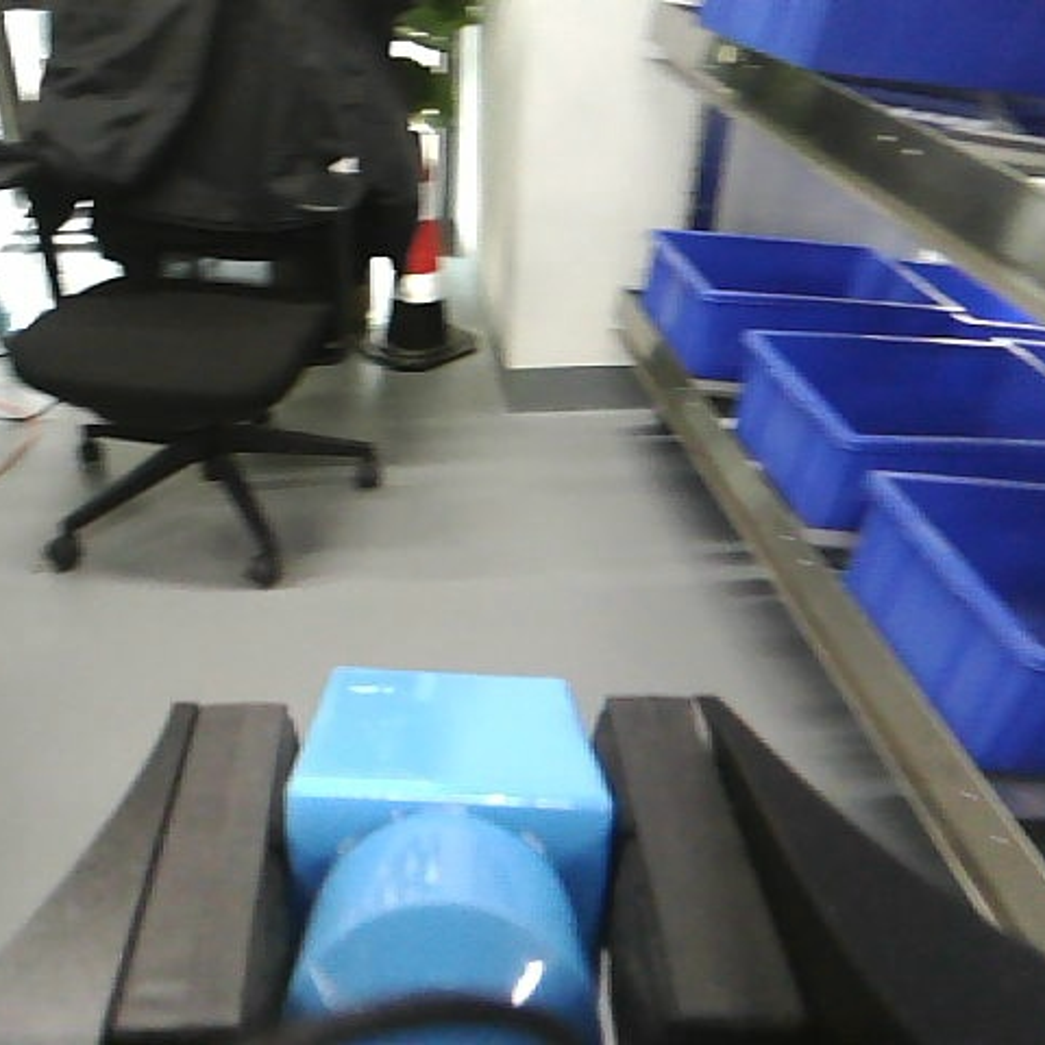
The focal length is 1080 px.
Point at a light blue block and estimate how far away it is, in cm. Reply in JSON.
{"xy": [401, 741], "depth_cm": 10.8}
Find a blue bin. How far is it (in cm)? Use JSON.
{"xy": [972, 578], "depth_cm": 113.6}
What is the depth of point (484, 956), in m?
0.088
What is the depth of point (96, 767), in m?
1.577
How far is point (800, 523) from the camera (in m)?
1.511
